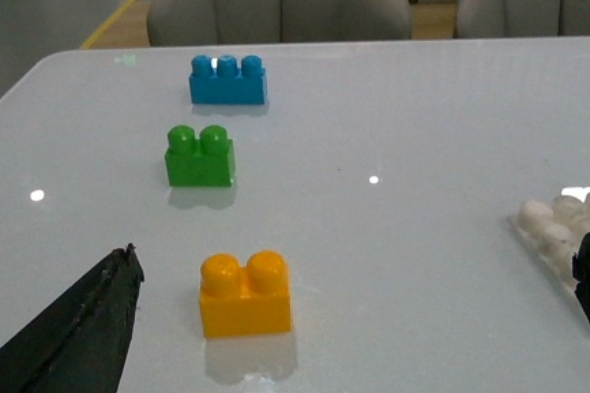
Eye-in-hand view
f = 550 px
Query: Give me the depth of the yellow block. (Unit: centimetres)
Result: roughly 37.4 cm
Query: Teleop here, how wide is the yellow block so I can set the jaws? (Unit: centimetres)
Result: roughly 6.3 cm
